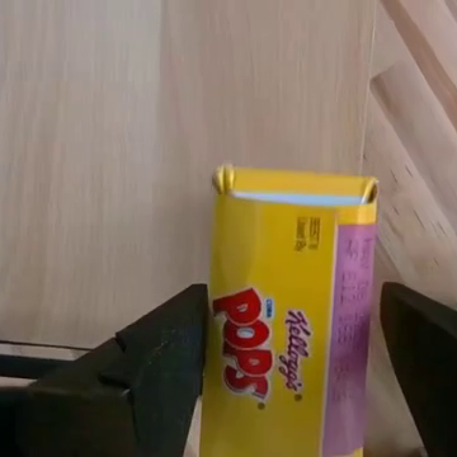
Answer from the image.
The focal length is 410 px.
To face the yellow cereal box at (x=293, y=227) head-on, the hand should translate 3 mm left and 26 mm up.
